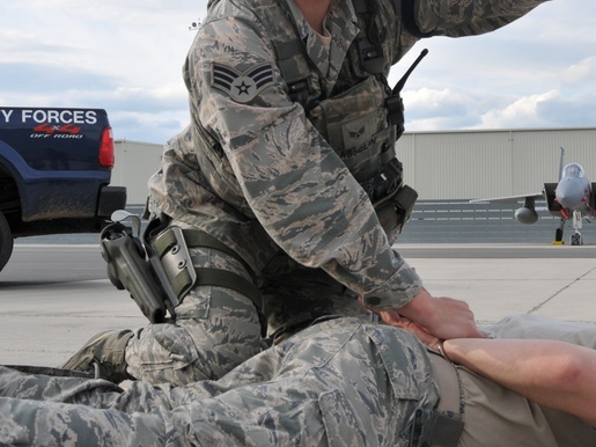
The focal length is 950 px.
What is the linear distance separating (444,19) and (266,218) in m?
1.04

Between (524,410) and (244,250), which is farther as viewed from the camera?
(244,250)

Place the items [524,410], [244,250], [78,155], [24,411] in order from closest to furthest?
[24,411]
[524,410]
[244,250]
[78,155]

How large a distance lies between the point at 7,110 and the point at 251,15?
6.54 metres

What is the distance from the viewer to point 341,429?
2.17m

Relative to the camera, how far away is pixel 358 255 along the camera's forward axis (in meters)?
2.67

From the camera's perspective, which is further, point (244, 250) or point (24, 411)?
point (244, 250)

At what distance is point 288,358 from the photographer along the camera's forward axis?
2394mm

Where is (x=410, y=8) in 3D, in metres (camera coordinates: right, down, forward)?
(0.39, -0.75, 3.27)

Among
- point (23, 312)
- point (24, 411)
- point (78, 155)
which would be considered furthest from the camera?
point (78, 155)

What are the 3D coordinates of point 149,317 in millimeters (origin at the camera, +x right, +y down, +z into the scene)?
(-521, 332, 3481)

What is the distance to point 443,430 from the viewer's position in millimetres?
2400

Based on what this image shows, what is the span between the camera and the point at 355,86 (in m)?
3.18

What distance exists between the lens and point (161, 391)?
7.96 feet

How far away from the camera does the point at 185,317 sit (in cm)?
313

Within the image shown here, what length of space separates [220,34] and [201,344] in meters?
0.96

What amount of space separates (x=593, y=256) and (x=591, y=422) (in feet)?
52.4

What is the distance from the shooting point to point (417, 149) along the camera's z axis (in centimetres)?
6273

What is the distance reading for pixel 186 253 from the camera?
3.26 meters

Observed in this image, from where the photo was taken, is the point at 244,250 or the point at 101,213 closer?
the point at 244,250

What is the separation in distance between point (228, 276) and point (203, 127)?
52 cm

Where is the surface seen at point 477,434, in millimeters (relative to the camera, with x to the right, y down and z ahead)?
(464, 547, 2460)

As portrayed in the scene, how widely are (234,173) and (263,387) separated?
94 centimetres
